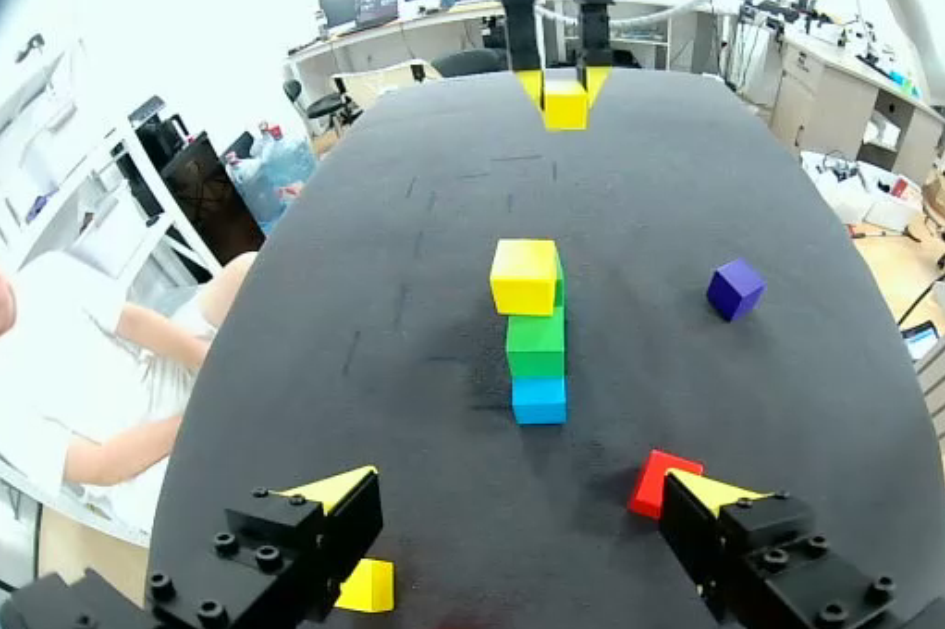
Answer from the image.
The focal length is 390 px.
Question: To group a napkin with the purple cube located at column 736, row 287, which side of the photo, left or right, should it be placed on?
Answer: Right.

Question: After rotating this photo by 360 degrees, is the purple cube located at column 736, row 287 to the right or left of the yellow cube located at column 524, row 272?
Answer: Right.

Question: After rotating the image 180 degrees, would the yellow cube located at column 524, row 272 be shown higher than the blue cube located at column 540, row 398?
Answer: No.

